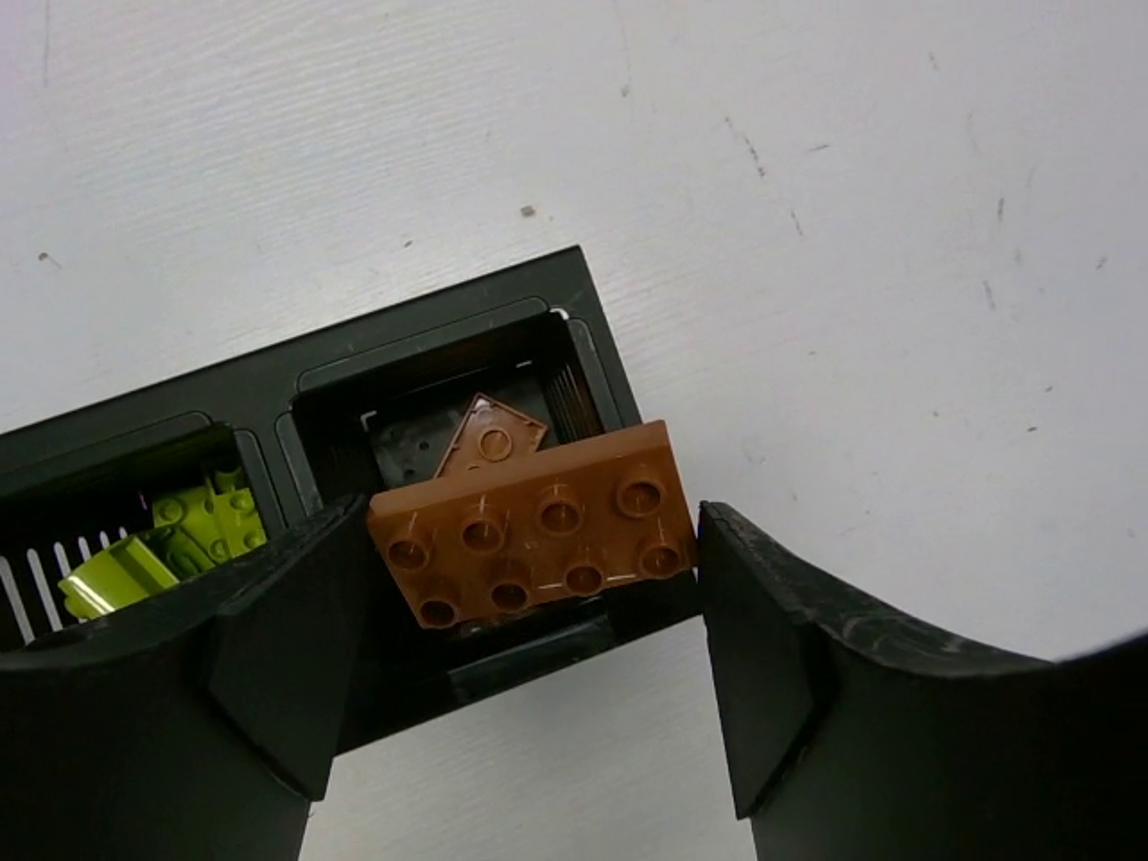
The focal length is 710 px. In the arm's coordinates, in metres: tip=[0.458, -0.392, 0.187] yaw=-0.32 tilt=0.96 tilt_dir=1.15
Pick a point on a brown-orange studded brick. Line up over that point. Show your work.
Brown-orange studded brick: at (587, 515)
Where the gripper would land: (535, 516)
Offset right in the image: about 0.009 m
Offset up in the image: about 0.000 m
Image right, in the arm's axes = (cos(yaw), sin(yaw)) = (cos(-0.32), sin(-0.32)) = (0.949, -0.315)
Image up, in the arm's axes = (-sin(yaw), cos(yaw)) = (0.315, 0.949)
Move = offset right * image right + offset up * image up = 0.009 * (0.949, -0.315) + 0.000 * (0.315, 0.949) = (0.009, -0.003) m
New position = tip + move = (0.458, -0.392) + (0.009, -0.003) = (0.467, -0.395) m
Distance to move = sqrt(0.009^2 + (-0.003)^2) = 0.009 m
Already lined up (within 0.02 m)? 0.009 < 0.02, so yes
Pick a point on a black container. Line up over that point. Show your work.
Black container: at (289, 420)
Where the gripper would land: (535, 516)
Offset right in the image: about -0.060 m
Offset up in the image: about 0.022 m
Image right, in the arm's axes = (cos(yaw), sin(yaw)) = (cos(-0.32), sin(-0.32)) = (0.949, -0.315)
Image up, in the arm's axes = (-sin(yaw), cos(yaw)) = (0.315, 0.949)
Move = offset right * image right + offset up * image up = -0.060 * (0.949, -0.315) + 0.022 * (0.315, 0.949) = (-0.050, 0.040) m
New position = tip + move = (0.458, -0.392) + (-0.050, 0.040) = (0.408, -0.352) m
Distance to move = sqrt((-0.050)^2 + 0.040^2) = 0.064 m
Already lined up (within 0.02 m)? 0.064 >= 0.02, so no
